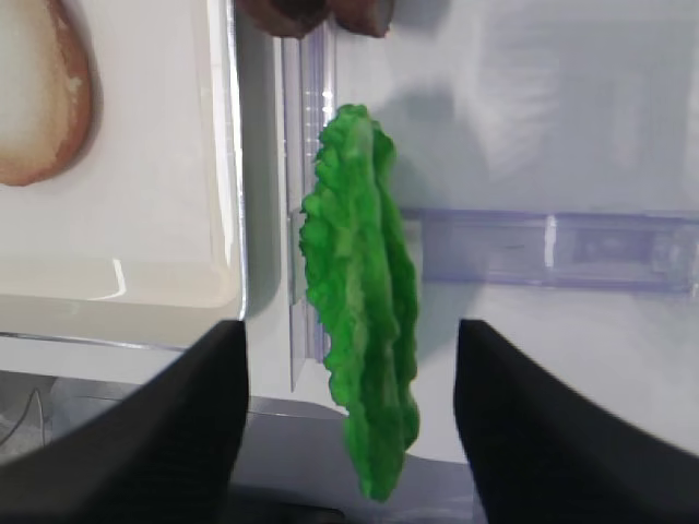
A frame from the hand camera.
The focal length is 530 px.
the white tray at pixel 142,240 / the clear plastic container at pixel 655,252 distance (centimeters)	23
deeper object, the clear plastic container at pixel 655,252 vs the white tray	white tray
